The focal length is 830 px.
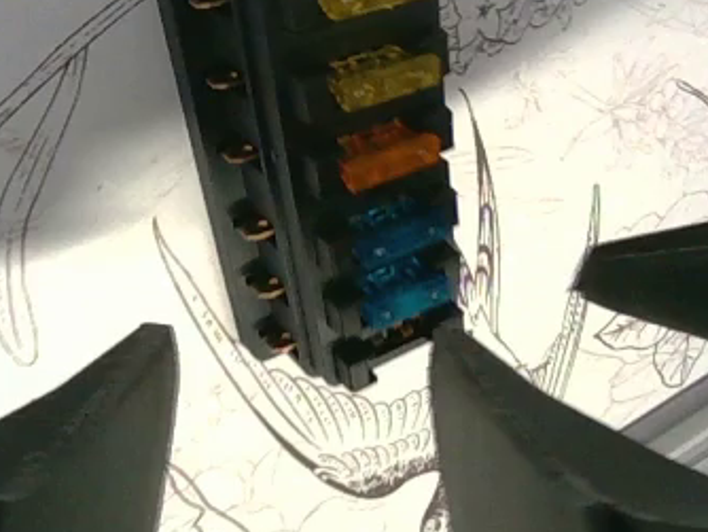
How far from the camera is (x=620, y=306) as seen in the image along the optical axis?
6.93 inches

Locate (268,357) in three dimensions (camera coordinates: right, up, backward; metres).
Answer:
(-0.020, -0.021, -0.192)

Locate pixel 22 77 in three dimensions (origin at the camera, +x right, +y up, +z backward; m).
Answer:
(-0.059, 0.033, -0.143)

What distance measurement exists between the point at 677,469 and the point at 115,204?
117 millimetres

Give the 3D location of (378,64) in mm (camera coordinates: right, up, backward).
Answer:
(4, 34, -140)

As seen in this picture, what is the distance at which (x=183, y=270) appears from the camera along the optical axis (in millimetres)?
179

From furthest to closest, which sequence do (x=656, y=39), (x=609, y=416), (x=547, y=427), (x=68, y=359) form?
(x=609, y=416), (x=656, y=39), (x=68, y=359), (x=547, y=427)

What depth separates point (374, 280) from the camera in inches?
6.45

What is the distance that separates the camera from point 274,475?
22.4 centimetres

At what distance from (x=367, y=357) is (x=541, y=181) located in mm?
82

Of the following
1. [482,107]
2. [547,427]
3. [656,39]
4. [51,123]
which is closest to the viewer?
[547,427]

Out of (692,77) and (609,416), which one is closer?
(692,77)

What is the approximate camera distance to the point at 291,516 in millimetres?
235

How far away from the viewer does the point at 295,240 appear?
157 mm

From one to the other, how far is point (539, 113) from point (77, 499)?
16.1 cm

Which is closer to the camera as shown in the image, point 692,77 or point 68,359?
point 68,359

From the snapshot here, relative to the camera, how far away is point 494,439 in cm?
9.6

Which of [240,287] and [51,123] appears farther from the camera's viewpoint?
[240,287]

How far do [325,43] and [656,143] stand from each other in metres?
0.14

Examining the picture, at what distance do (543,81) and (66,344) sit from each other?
13.0 cm

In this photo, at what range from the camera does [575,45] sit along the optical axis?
20.9cm

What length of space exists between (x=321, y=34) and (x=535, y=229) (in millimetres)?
115

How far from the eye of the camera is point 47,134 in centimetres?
15.0
